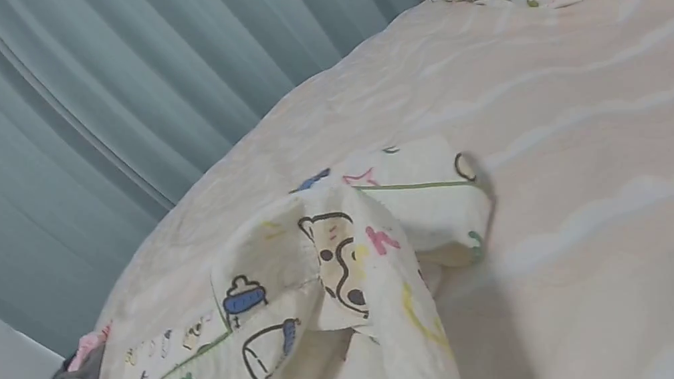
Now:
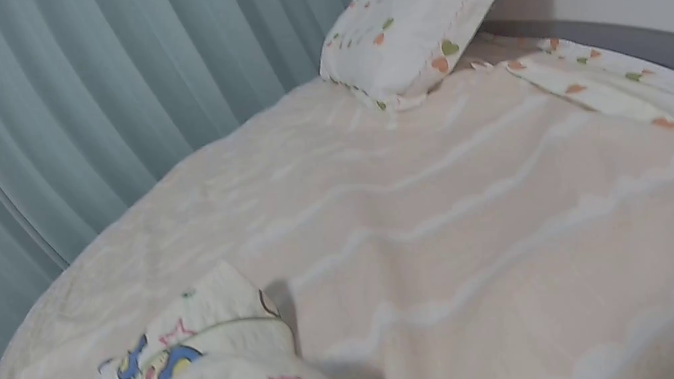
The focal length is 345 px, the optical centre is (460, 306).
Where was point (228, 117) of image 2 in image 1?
[330, 52]
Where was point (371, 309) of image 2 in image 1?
[625, 172]
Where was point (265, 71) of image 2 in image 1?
[365, 4]
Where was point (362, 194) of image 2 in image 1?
[555, 74]
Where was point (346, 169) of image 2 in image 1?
[520, 55]
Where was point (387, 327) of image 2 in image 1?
[656, 189]
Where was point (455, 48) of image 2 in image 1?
out of view
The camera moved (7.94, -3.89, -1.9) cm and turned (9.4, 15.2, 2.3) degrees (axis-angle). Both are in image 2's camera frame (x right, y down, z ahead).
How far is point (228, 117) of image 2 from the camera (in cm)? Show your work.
In image 1: (330, 52)
Lens distortion: too large to triangulate
Estimated depth ≈ 103.5 cm
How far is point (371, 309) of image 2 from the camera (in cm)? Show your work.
In image 1: (625, 172)
Lens distortion: too large to triangulate
Estimated depth ≈ 18.2 cm
